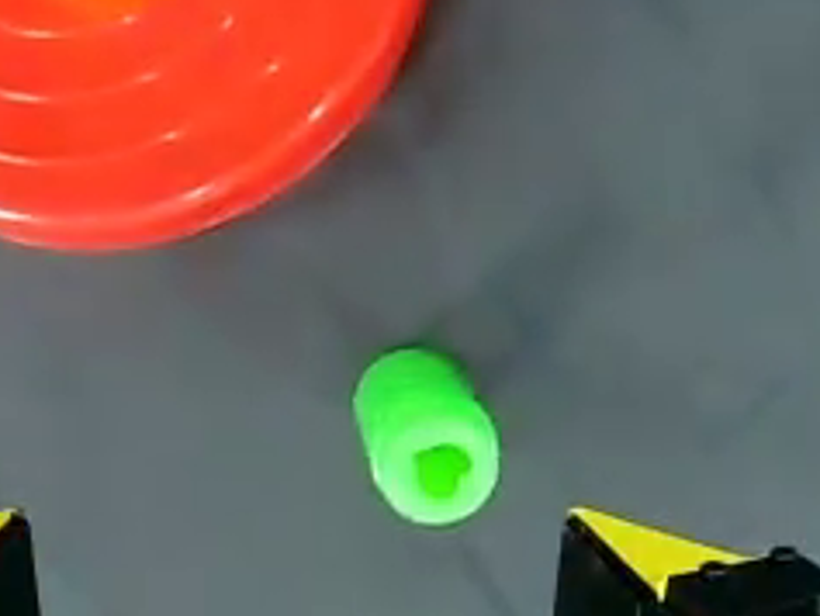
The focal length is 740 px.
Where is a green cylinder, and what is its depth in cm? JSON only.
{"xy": [427, 430], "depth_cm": 12.9}
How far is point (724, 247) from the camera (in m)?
0.18
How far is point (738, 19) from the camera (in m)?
0.17
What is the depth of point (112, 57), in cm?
15.4
